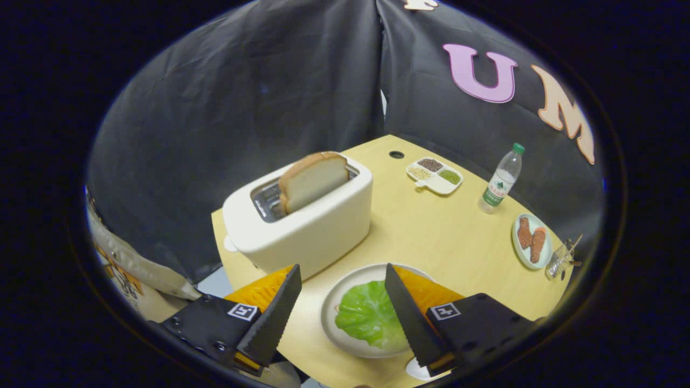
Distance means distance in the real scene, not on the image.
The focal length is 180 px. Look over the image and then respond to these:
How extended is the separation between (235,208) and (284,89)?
58.4 cm

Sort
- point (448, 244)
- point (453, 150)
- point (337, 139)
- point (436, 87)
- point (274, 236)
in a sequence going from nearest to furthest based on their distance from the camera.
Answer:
point (274, 236) → point (448, 244) → point (436, 87) → point (453, 150) → point (337, 139)

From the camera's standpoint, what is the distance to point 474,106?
42.9cm

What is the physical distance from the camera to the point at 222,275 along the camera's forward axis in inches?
32.87

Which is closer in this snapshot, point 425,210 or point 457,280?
point 457,280

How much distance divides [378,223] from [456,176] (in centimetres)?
32.1

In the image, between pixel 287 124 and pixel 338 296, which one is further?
pixel 287 124

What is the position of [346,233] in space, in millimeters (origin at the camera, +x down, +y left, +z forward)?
(59, 6, 276)

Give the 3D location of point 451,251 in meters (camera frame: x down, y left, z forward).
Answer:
(0.125, -0.216, 0.320)

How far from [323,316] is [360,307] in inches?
2.41

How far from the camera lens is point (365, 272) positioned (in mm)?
261

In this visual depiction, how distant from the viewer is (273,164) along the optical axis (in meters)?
0.684

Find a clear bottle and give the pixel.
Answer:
[501,181]

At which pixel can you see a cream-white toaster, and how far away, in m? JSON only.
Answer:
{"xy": [302, 226], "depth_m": 0.189}

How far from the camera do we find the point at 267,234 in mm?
169

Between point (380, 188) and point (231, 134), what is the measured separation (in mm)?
576

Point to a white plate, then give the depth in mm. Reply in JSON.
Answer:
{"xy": [332, 307], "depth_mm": 223}

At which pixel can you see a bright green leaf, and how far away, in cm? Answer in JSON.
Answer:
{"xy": [369, 315], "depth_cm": 20.2}

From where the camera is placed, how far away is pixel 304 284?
10.79 inches

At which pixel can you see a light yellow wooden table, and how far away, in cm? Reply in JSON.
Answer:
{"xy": [432, 237], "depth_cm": 35.0}

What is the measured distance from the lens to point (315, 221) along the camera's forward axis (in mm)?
199

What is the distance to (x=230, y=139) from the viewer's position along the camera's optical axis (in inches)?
20.03
